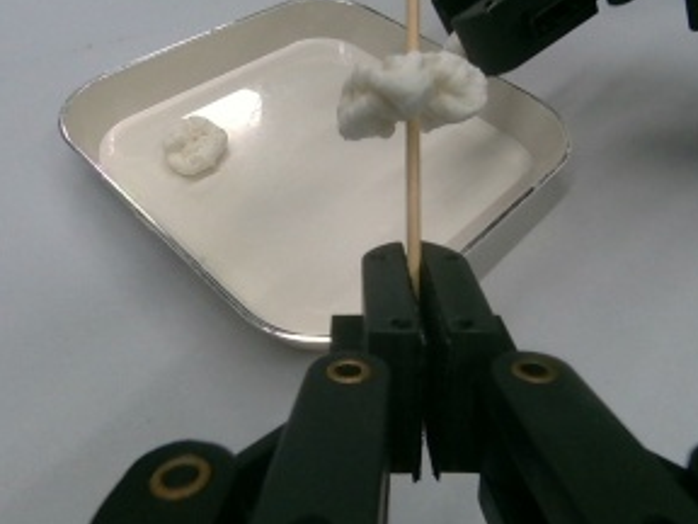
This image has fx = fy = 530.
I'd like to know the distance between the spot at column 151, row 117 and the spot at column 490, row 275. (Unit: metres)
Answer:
0.148 m
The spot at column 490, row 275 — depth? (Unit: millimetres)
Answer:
179 mm
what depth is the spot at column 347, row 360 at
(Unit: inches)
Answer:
2.9 in
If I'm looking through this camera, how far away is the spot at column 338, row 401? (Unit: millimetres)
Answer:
64 mm
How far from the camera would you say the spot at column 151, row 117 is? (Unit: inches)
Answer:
8.4 in
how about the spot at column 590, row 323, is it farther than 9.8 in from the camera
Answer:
No
